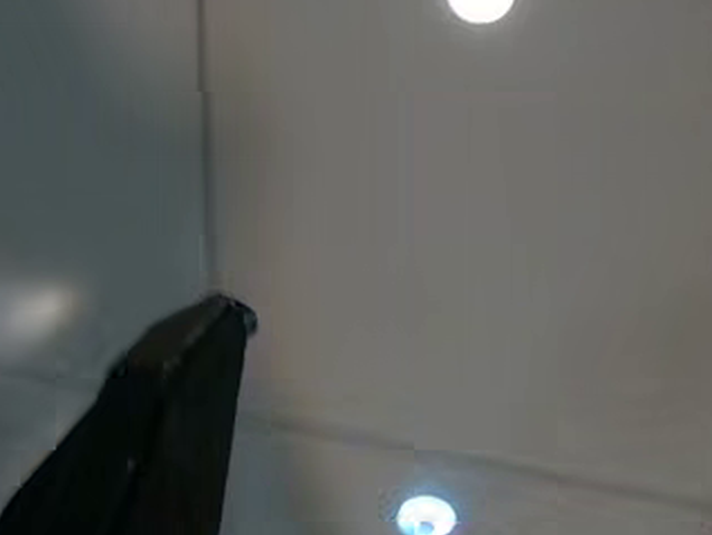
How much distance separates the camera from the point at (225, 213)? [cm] It's 83.8cm away.
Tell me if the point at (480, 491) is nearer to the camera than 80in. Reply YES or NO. YES
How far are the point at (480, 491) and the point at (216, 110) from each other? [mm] 454mm
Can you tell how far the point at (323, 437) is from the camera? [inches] It's 37.0in away.
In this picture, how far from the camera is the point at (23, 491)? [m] I'd estimate 0.077m.
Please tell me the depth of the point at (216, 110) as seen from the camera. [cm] The depth is 78.7cm.
